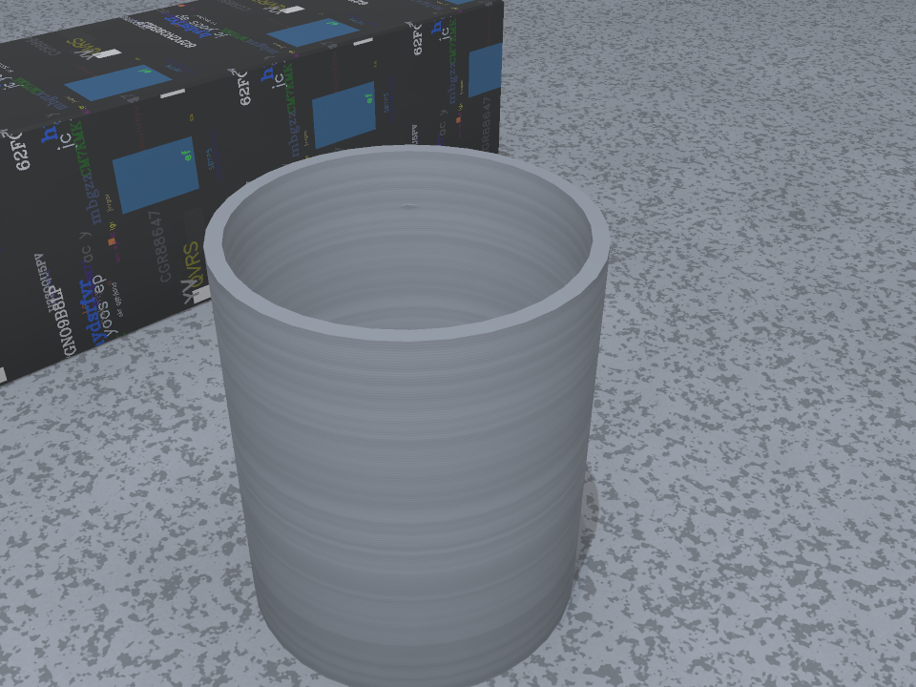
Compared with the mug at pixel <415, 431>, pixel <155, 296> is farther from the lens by 135 millimetres.
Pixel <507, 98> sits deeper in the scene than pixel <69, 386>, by 173 millimetres.
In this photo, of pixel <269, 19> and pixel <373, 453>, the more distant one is pixel <269, 19>.
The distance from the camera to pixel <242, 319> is 156 millimetres.
